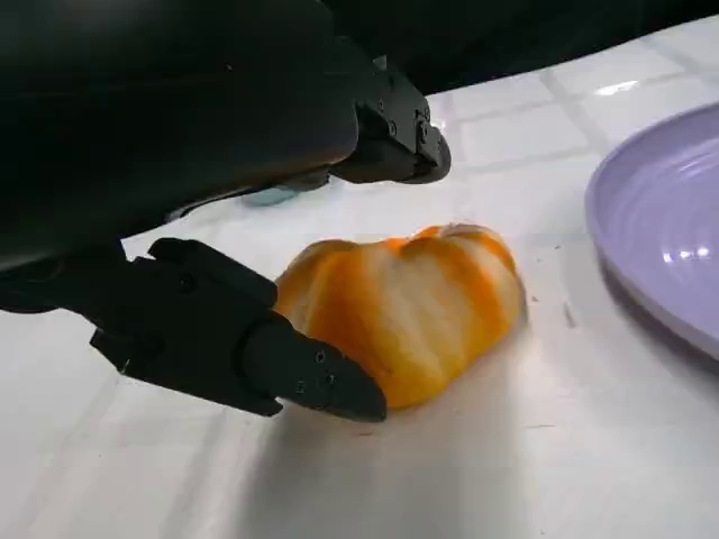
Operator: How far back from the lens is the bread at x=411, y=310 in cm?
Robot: Its depth is about 15.3cm.
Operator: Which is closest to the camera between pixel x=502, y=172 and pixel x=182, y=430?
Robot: Pixel x=182, y=430 sits closer.
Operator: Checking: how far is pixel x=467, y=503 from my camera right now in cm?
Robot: Approximately 13.4cm.
